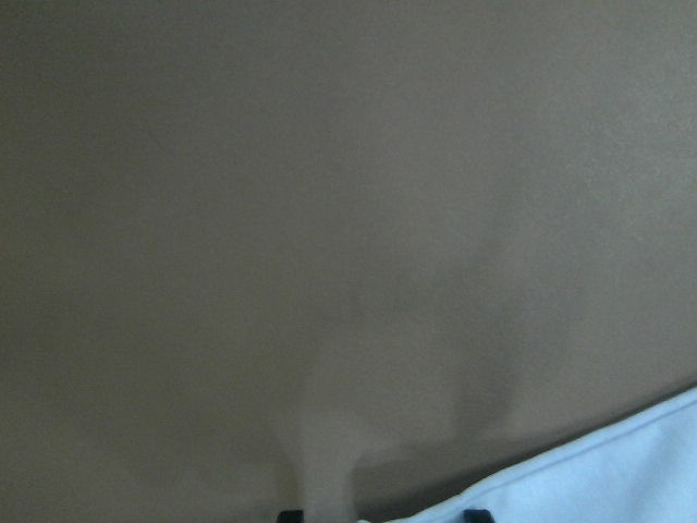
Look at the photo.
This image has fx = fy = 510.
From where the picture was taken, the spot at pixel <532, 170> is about 6.5 in away.
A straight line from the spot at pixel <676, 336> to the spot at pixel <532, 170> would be 3.0 in long.
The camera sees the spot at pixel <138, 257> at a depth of 6.1 in.
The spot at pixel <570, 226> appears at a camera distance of 6.6 in.
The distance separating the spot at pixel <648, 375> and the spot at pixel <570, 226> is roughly 2.3 in.
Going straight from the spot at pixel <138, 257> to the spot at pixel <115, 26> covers 2.8 in.
